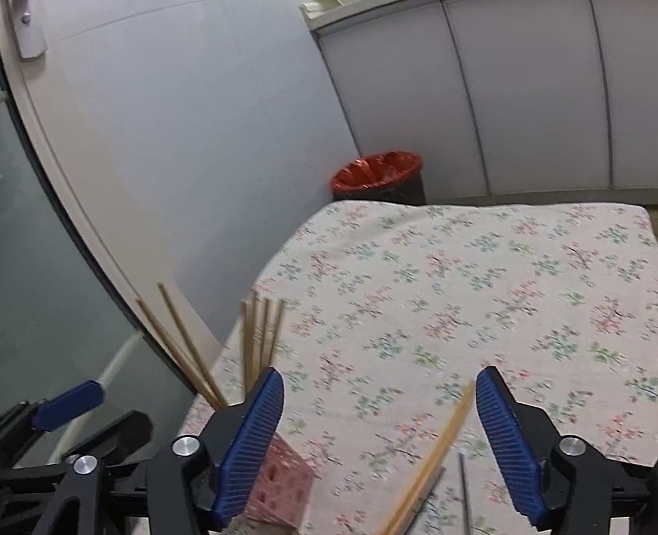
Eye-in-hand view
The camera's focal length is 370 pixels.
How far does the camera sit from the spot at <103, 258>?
Its depth is about 15.2 in.
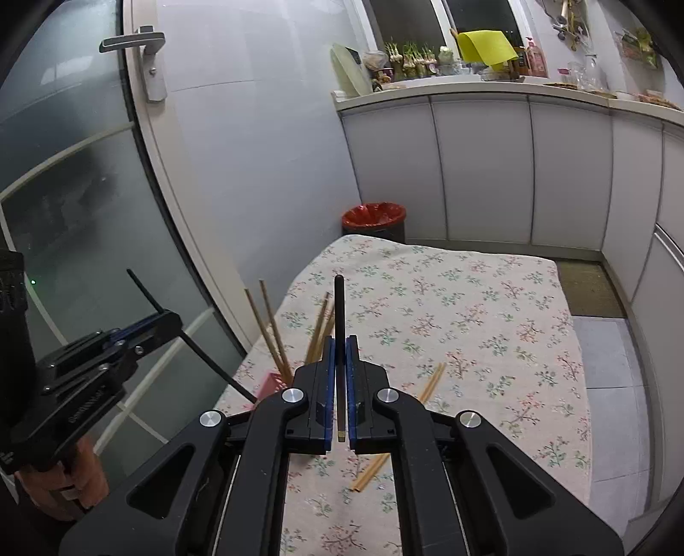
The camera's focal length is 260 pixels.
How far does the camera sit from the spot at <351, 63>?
Its depth is about 37.6 in.
